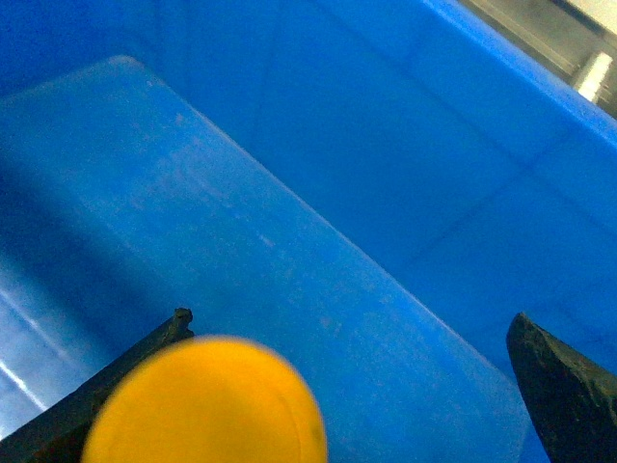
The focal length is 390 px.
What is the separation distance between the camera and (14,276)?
0.22 m

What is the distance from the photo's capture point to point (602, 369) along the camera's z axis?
77 mm

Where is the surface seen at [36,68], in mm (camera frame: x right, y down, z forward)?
(-186, -115, 260)

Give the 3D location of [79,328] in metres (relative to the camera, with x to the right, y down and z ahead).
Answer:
(-0.130, 0.050, 0.214)

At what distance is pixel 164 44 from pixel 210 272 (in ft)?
0.54

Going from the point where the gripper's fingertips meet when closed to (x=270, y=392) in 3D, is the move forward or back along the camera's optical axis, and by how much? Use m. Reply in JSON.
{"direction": "back", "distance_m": 0.035}

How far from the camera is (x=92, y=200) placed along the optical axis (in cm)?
24.8

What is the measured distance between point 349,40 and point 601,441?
0.586 ft

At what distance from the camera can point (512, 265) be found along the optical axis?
20.9 centimetres

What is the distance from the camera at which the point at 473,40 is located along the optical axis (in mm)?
154

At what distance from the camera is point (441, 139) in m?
0.19

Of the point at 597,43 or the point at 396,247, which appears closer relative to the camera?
the point at 396,247

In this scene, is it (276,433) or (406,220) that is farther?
(406,220)

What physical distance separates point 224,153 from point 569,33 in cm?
67.4

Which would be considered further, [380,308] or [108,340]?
[380,308]

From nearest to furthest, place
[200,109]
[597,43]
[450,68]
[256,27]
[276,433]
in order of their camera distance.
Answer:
[276,433], [450,68], [256,27], [200,109], [597,43]

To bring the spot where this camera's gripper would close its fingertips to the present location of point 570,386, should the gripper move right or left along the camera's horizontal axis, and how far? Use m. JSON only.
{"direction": "right", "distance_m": 0.043}

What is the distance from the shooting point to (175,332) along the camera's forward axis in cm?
8.6

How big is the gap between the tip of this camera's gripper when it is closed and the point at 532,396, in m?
0.05

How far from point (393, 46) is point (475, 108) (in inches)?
1.81

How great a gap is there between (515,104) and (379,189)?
0.09 m

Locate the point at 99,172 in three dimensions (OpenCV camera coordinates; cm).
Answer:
(-14.2, -4.4, 25.7)

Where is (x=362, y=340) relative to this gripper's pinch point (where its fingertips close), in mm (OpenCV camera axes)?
(23, 44, 154)

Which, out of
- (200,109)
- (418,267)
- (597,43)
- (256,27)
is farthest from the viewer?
(597,43)

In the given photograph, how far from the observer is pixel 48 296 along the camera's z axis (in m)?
0.22

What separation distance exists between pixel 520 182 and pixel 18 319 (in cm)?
26.5

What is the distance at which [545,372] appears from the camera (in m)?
0.09
